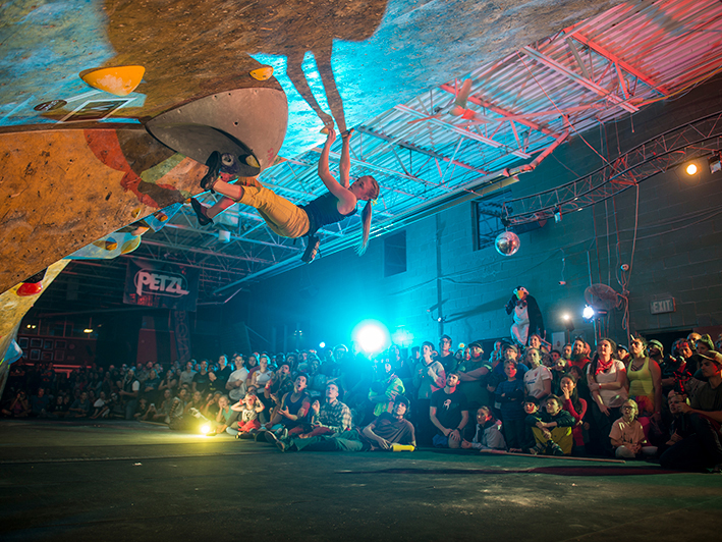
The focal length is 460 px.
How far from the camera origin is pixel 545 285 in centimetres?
1096

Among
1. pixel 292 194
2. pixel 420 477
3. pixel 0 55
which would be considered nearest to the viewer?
pixel 0 55

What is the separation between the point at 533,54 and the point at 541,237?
4778 millimetres

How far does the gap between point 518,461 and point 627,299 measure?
6.26 meters

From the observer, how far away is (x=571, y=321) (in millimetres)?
10276

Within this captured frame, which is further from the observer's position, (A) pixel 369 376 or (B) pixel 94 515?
(A) pixel 369 376

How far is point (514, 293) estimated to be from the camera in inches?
419

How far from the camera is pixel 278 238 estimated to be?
665 inches

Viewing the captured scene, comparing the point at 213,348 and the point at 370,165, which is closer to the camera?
the point at 370,165

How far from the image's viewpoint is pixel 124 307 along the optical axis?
21875mm

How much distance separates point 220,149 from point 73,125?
824mm

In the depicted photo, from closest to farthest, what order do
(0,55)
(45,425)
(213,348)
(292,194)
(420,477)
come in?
(0,55)
(420,477)
(45,425)
(292,194)
(213,348)

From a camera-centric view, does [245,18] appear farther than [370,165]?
No

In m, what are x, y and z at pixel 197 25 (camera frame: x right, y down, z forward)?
(-0.75, -1.12, 2.09)

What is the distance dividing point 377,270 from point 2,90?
45.4 ft

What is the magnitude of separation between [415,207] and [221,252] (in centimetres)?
1010

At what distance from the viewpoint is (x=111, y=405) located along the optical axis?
13.4 meters

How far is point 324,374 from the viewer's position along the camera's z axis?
8988 mm

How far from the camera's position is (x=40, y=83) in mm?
2123

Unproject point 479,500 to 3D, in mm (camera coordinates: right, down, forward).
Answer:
(741, 1441, 2885)

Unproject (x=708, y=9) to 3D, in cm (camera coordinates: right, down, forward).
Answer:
(541, -407, 719)

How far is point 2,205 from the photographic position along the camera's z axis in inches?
103

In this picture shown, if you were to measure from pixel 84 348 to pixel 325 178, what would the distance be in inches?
906
